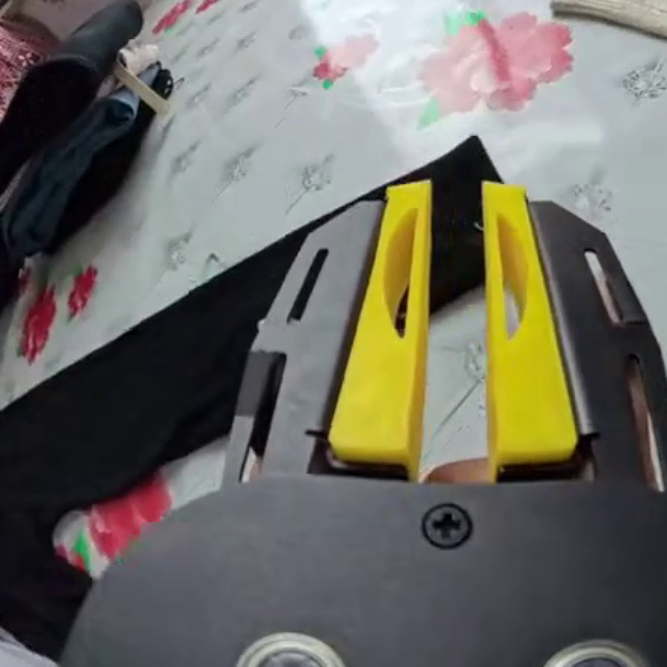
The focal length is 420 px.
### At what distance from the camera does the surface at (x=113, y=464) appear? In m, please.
0.424 m

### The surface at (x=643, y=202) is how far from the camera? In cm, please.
21.3 cm

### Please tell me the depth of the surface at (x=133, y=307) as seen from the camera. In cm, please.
48.8 cm

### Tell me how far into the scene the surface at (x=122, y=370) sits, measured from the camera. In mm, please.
454 mm

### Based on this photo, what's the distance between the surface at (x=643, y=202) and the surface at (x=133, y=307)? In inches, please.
20.3 in

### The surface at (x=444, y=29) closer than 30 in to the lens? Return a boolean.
true

